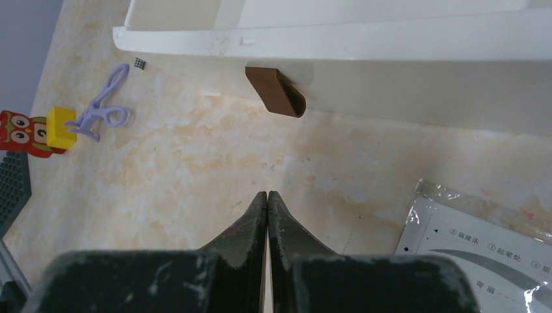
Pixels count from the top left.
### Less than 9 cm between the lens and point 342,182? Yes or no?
No

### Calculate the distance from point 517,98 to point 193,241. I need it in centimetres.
About 22.0 cm

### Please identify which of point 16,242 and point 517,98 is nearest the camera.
Point 517,98

